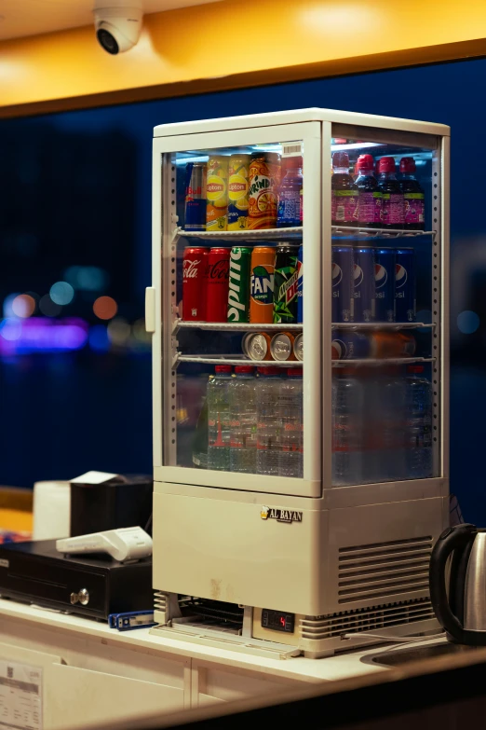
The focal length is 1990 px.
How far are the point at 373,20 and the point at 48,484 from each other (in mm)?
2017

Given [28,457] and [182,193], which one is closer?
[182,193]

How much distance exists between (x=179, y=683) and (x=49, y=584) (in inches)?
32.1

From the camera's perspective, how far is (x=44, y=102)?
833cm

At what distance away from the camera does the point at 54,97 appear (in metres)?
8.23

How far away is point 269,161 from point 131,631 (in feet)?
4.37

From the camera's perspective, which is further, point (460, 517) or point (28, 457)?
point (28, 457)

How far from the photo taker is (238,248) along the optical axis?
17.6ft

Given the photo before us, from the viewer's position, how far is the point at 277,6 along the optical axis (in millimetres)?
6832

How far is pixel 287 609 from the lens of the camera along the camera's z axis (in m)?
4.92

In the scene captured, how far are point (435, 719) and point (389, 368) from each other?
4.43 metres

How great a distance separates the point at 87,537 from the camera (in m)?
5.82

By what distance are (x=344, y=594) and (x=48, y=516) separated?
2.25 m

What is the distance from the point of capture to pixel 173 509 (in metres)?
5.41

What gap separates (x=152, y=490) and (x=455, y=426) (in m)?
1.02

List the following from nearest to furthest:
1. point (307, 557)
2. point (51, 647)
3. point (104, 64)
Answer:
point (307, 557)
point (51, 647)
point (104, 64)

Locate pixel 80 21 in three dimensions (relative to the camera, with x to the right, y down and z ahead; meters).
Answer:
(-0.64, -1.34, 7.82)

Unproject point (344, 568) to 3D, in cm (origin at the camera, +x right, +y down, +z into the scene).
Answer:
(25, 51, 496)

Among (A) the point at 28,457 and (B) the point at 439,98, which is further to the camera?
(A) the point at 28,457

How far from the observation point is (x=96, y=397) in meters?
8.11

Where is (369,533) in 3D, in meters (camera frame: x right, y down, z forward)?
(0.32, 0.43, 5.04)

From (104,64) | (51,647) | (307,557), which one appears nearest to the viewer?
(307,557)

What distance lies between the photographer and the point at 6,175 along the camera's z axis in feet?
28.8
